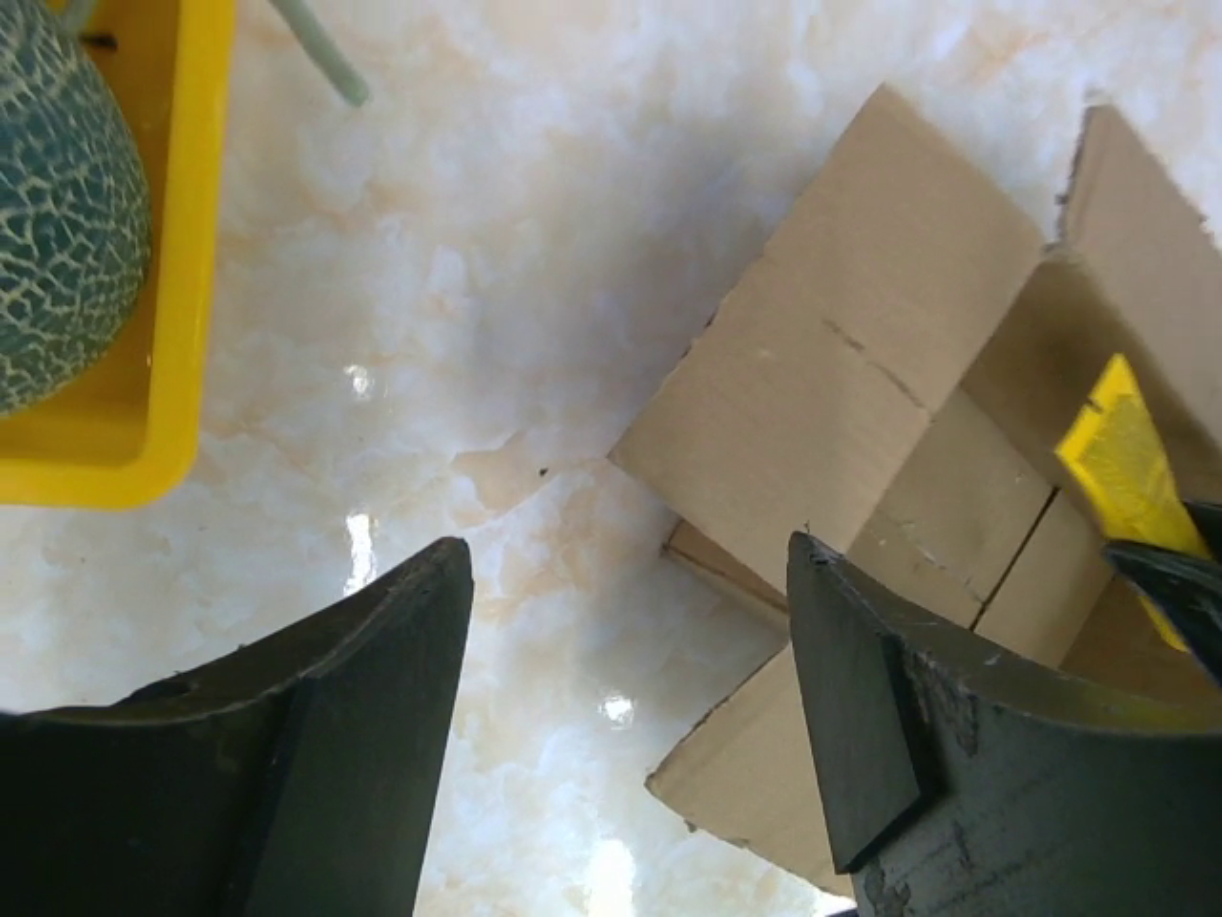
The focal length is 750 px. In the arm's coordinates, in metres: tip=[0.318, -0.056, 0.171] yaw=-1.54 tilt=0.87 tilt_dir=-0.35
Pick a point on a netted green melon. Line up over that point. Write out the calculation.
Netted green melon: pixel (58, 213)
Where the gripper would land: (471, 480)
Gap right in the picture: about -0.104 m
Gap up in the picture: about 0.070 m
Picture right, in the arm's axes = (cos(yaw), sin(yaw)) = (cos(-1.54), sin(-1.54)) = (0.031, -1.000)
Picture up, in the arm's axes = (-sin(yaw), cos(yaw)) = (1.000, 0.031)
Move = gap right * picture right + gap up * picture up = -0.104 * (0.031, -1.000) + 0.070 * (1.000, 0.031) = (0.067, 0.106) m
New position = tip + move = (0.318, -0.056) + (0.067, 0.106) = (0.385, 0.050) m
Length of the move = sqrt(0.067^2 + 0.106^2) = 0.125 m
Already lined up (within 0.02 m)? 0.125 >= 0.02, so no
